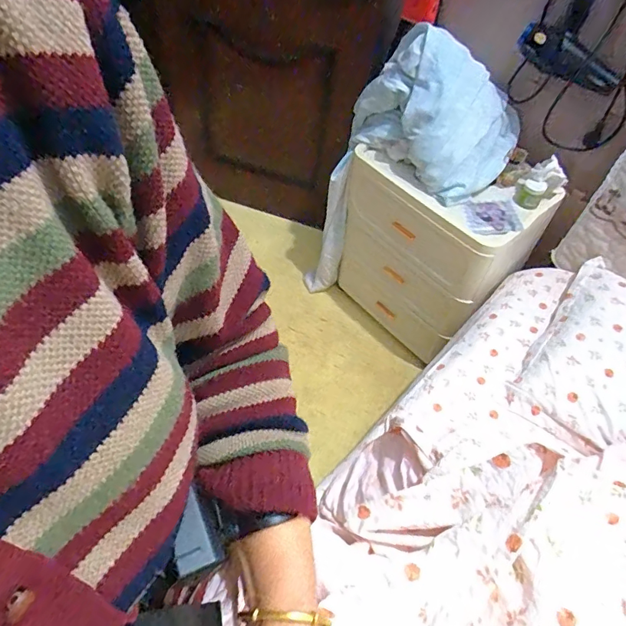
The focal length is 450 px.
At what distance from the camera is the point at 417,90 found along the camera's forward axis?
1.08 meters

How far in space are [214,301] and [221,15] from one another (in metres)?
1.52

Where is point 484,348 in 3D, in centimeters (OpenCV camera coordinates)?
(39.0, 8.0, 102.5)

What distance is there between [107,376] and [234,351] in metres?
0.14

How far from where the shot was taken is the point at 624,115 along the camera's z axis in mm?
1043

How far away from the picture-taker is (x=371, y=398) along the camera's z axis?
143.4 centimetres

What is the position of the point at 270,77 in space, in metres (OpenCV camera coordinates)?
(-0.141, -0.787, 1.510)

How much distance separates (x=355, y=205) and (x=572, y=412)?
2.628 feet

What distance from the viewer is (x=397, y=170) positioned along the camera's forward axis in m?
1.23

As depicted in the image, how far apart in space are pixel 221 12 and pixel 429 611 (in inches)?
65.15

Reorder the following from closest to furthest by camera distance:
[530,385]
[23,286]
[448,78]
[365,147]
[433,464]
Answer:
[23,286]
[433,464]
[530,385]
[448,78]
[365,147]

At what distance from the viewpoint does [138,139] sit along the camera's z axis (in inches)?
7.81

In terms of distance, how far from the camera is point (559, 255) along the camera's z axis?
119.8cm

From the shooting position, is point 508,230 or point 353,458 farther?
point 508,230

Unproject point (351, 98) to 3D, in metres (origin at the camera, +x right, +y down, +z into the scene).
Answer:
(0.114, -0.644, 1.354)

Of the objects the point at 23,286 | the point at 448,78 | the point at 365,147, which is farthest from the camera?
the point at 365,147

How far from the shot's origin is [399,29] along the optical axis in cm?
118.9

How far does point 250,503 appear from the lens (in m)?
0.29

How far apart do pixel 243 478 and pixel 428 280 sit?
3.504 ft

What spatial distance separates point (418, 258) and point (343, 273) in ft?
1.17

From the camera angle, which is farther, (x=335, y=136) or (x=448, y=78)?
(x=335, y=136)

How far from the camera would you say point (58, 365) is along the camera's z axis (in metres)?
0.18

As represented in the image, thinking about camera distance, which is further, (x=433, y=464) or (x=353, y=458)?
(x=353, y=458)
